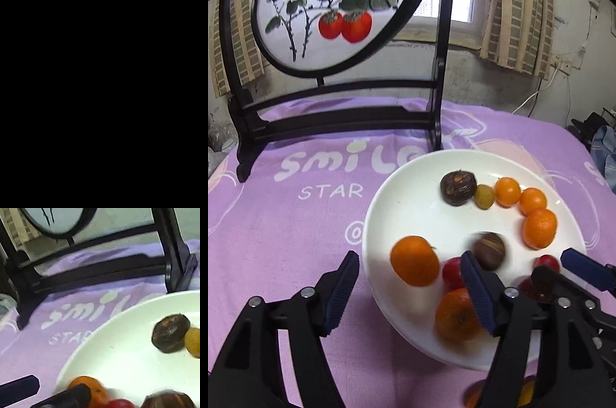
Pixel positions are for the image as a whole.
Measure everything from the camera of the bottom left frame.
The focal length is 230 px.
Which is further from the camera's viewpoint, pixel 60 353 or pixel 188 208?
pixel 188 208

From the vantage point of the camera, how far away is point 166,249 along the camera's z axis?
28.5cm

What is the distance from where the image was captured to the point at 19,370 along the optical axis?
345 millimetres

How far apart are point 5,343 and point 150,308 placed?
334 mm

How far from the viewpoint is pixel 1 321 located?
54.7 cm

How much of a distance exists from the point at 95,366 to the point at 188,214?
2.689 ft

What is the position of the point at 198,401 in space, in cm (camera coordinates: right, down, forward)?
(8.2, 8.0, 16.8)

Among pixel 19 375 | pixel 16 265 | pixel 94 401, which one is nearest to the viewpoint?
pixel 94 401

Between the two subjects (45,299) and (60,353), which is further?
(45,299)

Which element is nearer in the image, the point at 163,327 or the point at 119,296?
the point at 163,327

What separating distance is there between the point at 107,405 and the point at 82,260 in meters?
0.437

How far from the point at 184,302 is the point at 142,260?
0.116 metres

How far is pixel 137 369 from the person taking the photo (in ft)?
0.756

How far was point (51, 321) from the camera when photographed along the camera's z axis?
0.416 metres

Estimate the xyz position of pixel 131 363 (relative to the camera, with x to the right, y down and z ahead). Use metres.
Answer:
(0.034, 0.061, 0.240)

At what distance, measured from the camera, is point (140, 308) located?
273 mm

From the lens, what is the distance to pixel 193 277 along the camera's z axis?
0.329 meters

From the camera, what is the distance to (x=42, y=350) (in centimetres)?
35.2

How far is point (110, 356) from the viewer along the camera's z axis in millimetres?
255

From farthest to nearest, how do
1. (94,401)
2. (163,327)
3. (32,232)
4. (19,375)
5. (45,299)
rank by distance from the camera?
(32,232), (45,299), (19,375), (163,327), (94,401)

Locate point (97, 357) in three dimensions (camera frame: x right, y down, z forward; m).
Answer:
(-0.004, 0.055, 0.255)

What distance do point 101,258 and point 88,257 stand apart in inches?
1.67

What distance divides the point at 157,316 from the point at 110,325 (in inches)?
2.26
